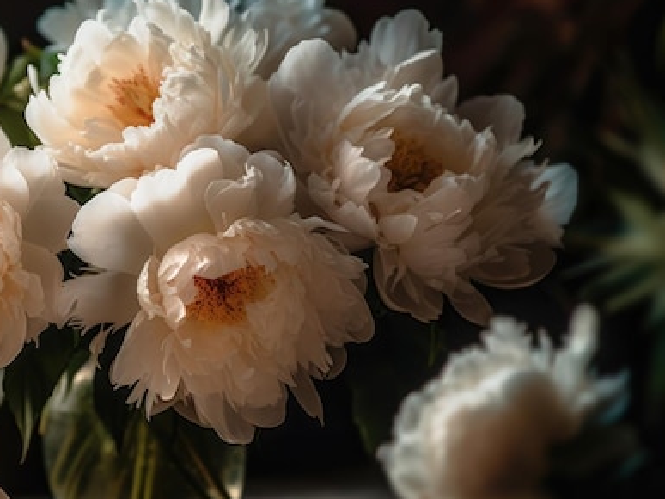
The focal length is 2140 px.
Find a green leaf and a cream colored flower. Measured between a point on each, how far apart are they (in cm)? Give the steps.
Green leaf: pixel (42, 375), depth: about 113.7 cm
Cream colored flower: pixel (418, 169), depth: about 108.2 cm
Offset in the image plane: about 22.1 cm
Depth offset = 113.7 - 108.2 = 5.5 cm
Distance = sqrt(offset in the image plane^2 + depth offset^2) = sqrt(22.1^2 + 5.5^2) = 22.8 cm
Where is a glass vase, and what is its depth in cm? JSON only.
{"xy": [138, 472], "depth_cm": 123.5}
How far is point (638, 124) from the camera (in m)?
0.858
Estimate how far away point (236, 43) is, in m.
1.110
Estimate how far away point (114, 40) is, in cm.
110.1
